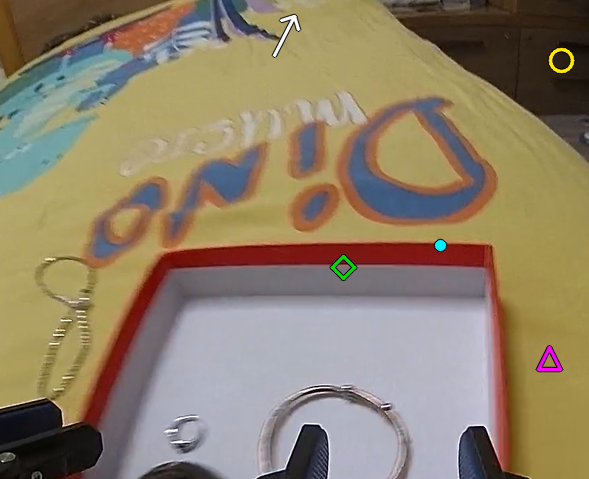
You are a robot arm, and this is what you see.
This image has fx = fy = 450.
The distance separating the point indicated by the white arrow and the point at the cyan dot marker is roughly 1042 mm.
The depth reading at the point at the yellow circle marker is 1380 mm.
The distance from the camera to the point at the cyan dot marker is 228 mm.
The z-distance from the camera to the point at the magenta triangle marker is 199 mm.
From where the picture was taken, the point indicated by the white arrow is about 1081 mm away.
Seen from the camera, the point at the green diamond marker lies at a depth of 254 mm.
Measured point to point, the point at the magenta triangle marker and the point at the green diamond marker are 124 mm apart.
